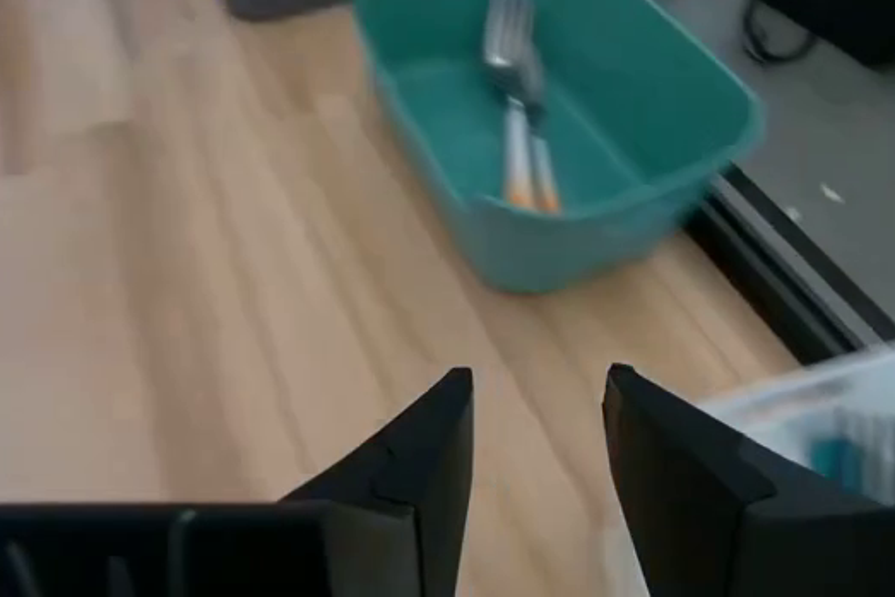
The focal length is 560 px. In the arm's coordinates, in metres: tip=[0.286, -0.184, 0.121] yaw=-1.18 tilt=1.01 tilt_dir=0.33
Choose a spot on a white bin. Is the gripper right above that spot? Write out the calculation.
White bin: pixel (875, 443)
Spot straight below the gripper: (490, 539)
Offset right in the picture ≈ 0.151 m
Offset up in the picture ≈ 0.033 m
Picture right, in the arm's axes = (cos(yaw), sin(yaw)) = (cos(-1.18), sin(-1.18)) = (0.381, -0.925)
Picture up, in the arm's axes = (-sin(yaw), cos(yaw)) = (0.925, 0.381)
Move = offset right · picture right + offset up · picture up = 0.151 · (0.381, -0.925) + 0.033 · (0.925, 0.381) = (0.088, -0.127) m
Target = tip + move = (0.286, -0.184) + (0.088, -0.127) = (0.374, -0.311) m
Length of the move = √(0.088² + (-0.127)²) = 0.155 m
Lined up (within 0.02 m)? 0.155 ≥ 0.02, so no
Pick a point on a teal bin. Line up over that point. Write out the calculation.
Teal bin: pixel (567, 144)
Spot straight below the gripper: (490, 539)
Offset right in the picture ≈ 0.043 m
Offset up in the picture ≈ 0.218 m
Picture right, in the arm's axes = (cos(yaw), sin(yaw)) = (cos(-1.18), sin(-1.18)) = (0.381, -0.925)
Picture up, in the arm's axes = (-sin(yaw), cos(yaw)) = (0.925, 0.381)
Move = offset right · picture right + offset up · picture up = 0.043 · (0.381, -0.925) + 0.218 · (0.925, 0.381) = (0.218, 0.043) m
Target = tip + move = (0.286, -0.184) + (0.218, 0.043) = (0.504, -0.141) m
Length of the move = √(0.218² + 0.043²) = 0.222 m
Lined up already (within 0.02 m)? 0.222 ≥ 0.02, so no
